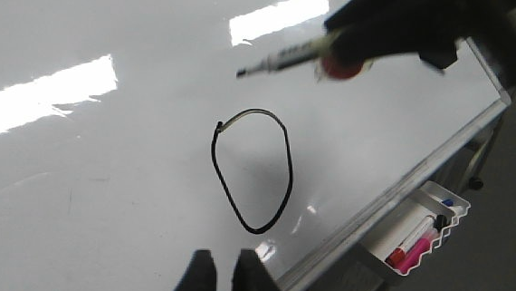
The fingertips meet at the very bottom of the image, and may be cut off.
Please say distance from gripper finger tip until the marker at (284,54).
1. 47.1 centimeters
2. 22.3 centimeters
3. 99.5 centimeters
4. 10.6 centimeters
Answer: 2. 22.3 centimeters
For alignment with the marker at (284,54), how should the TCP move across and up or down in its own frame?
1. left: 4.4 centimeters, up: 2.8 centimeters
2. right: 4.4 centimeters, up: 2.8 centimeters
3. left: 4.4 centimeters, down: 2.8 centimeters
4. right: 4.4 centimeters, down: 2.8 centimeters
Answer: 2. right: 4.4 centimeters, up: 2.8 centimeters
